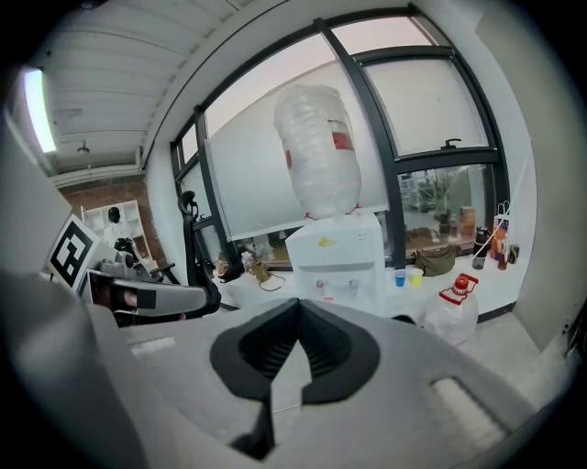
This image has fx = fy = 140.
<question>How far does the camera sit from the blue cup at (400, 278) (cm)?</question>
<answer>around 65.3 centimeters</answer>
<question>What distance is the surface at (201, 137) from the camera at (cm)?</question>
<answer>around 129.9 centimeters</answer>
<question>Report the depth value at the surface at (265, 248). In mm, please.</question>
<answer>around 1444 millimeters</answer>
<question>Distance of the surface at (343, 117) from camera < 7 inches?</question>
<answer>no</answer>
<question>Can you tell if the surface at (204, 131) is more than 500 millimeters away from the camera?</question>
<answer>yes</answer>
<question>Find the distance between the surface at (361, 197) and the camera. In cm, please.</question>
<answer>around 85.5 centimeters</answer>
